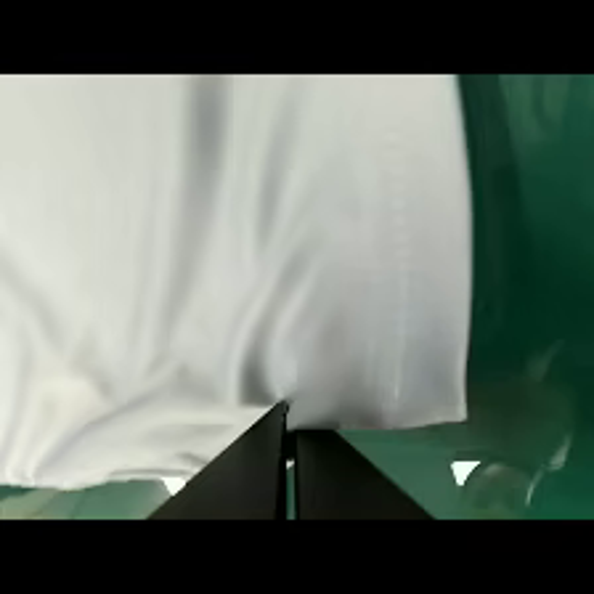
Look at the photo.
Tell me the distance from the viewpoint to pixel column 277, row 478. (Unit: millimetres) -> Around 119 mm.
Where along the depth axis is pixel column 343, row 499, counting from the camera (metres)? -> Around 0.114 m.
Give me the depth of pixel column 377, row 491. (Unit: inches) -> Around 4.6 in.
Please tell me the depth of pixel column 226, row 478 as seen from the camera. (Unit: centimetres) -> Around 11.8 cm.
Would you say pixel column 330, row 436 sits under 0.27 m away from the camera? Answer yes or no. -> Yes.
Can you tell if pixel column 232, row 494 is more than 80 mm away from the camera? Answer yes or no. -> Yes.
